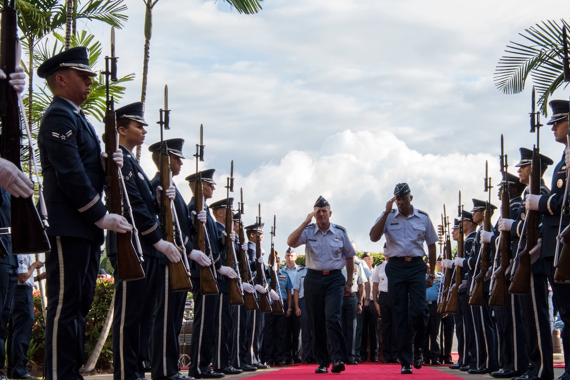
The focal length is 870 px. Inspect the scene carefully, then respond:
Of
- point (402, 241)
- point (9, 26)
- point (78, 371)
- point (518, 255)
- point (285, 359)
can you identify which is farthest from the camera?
point (285, 359)

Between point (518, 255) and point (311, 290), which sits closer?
point (518, 255)

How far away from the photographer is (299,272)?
16.5m

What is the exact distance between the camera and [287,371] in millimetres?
11171

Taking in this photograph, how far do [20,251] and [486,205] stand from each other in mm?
7057

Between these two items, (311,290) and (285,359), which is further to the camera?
(285,359)

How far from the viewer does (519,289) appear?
7224 millimetres

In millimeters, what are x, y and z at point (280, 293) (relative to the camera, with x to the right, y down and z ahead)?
(-74, 1834, 15456)

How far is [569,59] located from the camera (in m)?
8.59

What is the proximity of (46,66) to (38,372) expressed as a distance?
694cm

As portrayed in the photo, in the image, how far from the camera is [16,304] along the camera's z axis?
10.3 metres

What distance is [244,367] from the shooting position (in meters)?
11.6

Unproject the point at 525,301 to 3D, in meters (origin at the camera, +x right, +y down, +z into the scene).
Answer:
(2.10, 0.97, 7.46)

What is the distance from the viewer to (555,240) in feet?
22.0

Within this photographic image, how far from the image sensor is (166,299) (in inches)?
305

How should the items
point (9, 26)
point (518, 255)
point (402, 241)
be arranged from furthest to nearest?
point (402, 241)
point (518, 255)
point (9, 26)

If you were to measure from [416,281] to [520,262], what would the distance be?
2.83 meters

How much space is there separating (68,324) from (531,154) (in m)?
5.17

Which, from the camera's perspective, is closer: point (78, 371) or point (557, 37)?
point (78, 371)

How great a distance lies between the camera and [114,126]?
6.21m

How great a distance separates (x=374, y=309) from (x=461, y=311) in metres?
5.07

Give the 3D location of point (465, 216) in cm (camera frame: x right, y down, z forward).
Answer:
(270, 39, 1291)

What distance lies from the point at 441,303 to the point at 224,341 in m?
5.68
